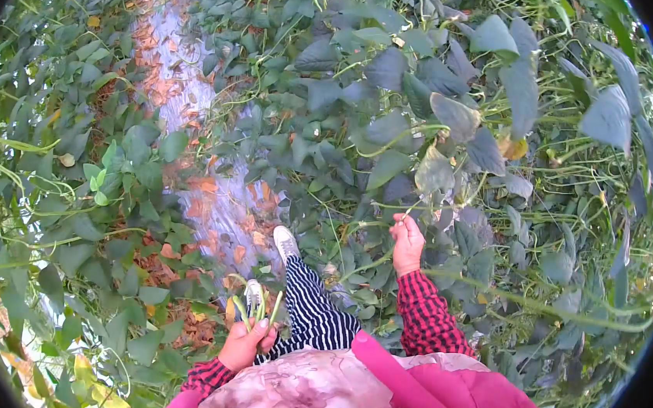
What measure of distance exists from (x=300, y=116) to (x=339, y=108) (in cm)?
20.7

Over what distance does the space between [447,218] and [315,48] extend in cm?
58.3

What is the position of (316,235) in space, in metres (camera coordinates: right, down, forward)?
(-0.044, 0.141, 1.067)

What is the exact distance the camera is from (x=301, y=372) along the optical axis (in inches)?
9.43

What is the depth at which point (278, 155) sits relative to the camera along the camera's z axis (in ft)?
2.67

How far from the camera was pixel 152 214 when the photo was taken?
628 millimetres

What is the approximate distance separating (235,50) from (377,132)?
85.5 centimetres

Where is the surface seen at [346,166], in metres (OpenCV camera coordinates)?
(0.061, -0.115, 0.716)

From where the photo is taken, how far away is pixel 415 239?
0.44 meters

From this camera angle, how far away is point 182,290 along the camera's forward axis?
809mm

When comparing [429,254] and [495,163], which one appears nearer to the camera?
[495,163]

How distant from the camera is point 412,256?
432mm

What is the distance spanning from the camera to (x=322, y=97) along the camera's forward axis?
0.55 m

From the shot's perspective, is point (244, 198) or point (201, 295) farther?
point (244, 198)

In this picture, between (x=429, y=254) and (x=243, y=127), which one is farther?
(x=243, y=127)

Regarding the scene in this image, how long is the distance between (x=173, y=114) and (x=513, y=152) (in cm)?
127.6

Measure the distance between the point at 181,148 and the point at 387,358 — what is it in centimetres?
67.8

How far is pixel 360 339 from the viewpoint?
22.0cm

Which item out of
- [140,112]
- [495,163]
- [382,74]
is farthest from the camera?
[140,112]

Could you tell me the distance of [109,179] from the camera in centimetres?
39.6

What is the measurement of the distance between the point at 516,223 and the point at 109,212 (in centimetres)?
105.7

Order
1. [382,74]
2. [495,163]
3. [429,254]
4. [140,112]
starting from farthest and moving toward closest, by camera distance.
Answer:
[140,112] → [429,254] → [382,74] → [495,163]

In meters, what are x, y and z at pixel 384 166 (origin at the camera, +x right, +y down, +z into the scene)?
(0.146, -0.092, 0.578)
